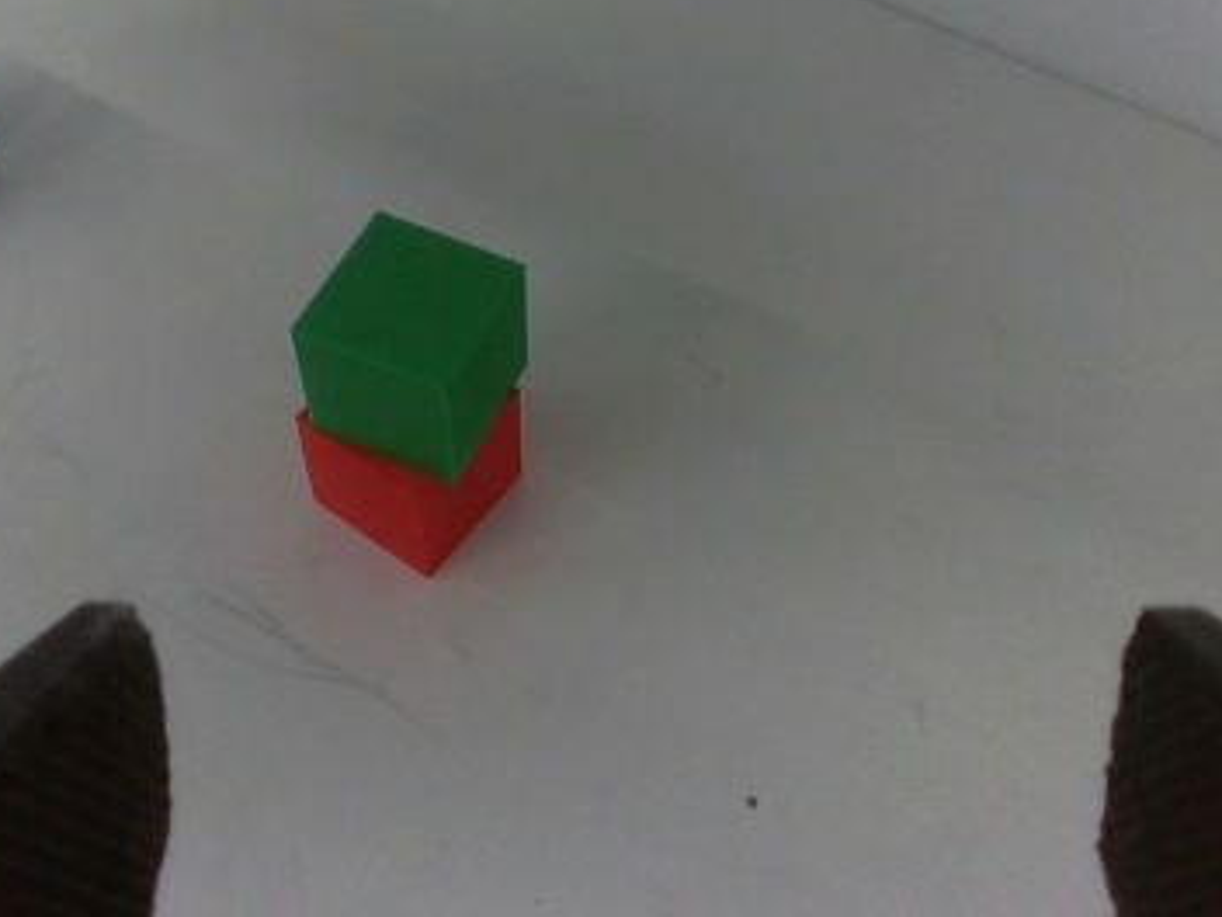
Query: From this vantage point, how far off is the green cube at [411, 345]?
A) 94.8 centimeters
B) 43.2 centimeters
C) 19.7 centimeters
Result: B
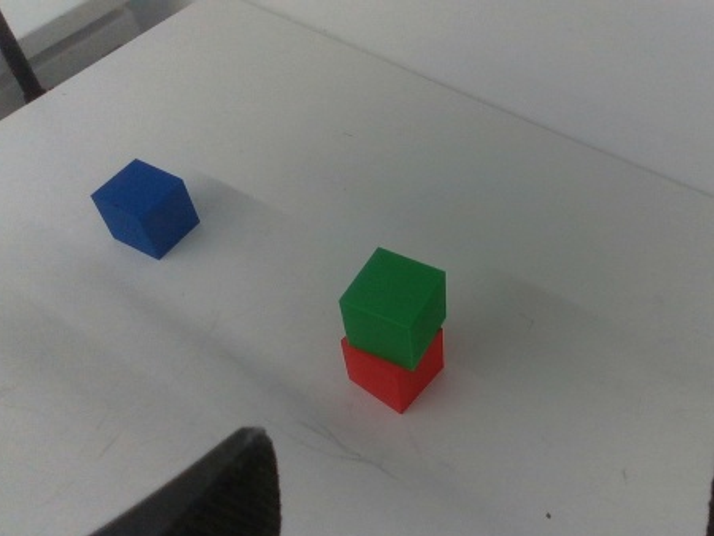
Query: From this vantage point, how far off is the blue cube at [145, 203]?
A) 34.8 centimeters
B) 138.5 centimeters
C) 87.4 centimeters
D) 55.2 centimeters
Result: D
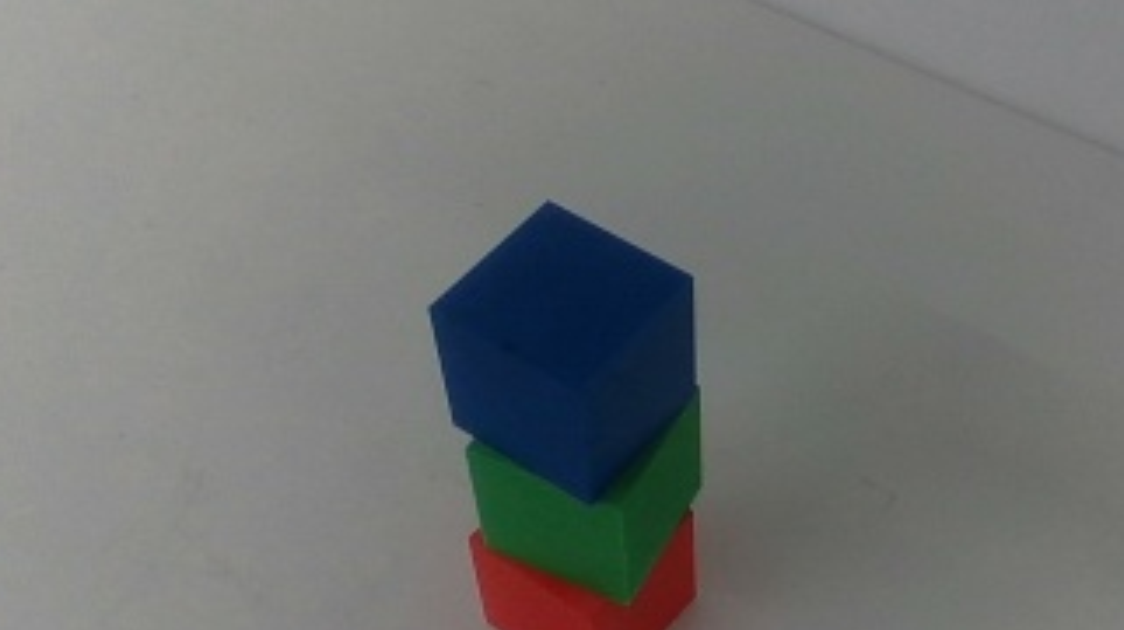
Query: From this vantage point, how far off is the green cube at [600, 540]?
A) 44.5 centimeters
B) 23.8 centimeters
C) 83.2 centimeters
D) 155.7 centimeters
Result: A
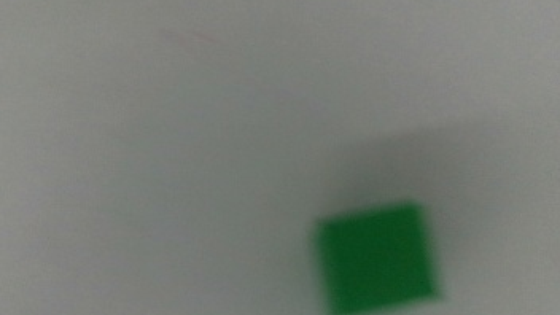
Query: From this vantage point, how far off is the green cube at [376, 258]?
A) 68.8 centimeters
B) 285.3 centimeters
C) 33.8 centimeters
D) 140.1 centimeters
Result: C
